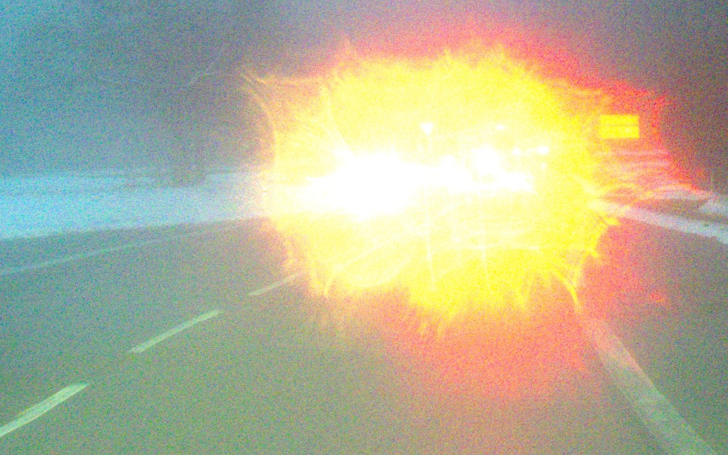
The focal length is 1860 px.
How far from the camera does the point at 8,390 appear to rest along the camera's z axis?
11804 millimetres

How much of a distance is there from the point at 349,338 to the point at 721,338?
11.6 ft

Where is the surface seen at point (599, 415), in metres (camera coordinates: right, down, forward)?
(1.49, 1.19, 11.78)

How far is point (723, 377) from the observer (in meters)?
13.6

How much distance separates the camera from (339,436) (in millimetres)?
10198

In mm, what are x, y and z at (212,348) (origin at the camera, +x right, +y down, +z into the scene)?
(-1187, 935, 14534)

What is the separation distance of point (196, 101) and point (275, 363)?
49.1 meters

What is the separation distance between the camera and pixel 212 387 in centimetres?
1212

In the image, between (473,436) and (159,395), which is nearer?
(473,436)

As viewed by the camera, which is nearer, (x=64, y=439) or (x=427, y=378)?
(x=64, y=439)

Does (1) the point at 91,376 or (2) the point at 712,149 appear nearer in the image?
(1) the point at 91,376

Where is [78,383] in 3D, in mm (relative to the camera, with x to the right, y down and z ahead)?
(-1867, 1014, 12187)

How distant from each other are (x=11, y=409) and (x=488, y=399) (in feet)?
10.2

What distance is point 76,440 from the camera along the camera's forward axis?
983 centimetres

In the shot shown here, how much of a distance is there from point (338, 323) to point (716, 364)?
157 inches

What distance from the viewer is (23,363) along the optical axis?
13012 millimetres

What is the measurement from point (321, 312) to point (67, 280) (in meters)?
5.02

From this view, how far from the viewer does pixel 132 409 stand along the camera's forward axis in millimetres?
10972

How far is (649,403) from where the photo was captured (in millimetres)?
12082

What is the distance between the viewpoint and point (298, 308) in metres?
18.5

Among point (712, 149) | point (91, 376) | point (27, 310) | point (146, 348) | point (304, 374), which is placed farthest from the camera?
point (712, 149)

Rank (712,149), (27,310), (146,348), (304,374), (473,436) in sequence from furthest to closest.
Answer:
(712,149) > (27,310) > (146,348) > (304,374) > (473,436)

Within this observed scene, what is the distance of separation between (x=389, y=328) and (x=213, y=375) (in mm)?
4142
